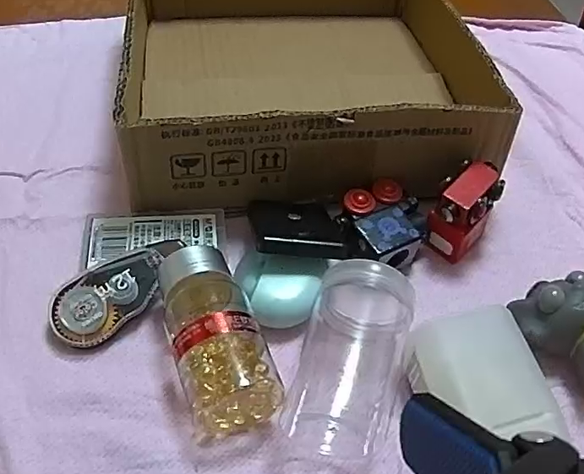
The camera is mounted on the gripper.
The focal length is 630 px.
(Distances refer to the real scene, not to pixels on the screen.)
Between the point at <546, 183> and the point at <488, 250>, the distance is 9.3 cm.
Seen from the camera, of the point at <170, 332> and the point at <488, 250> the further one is the point at <488, 250>.
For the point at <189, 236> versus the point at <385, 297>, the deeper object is the point at <189, 236>.
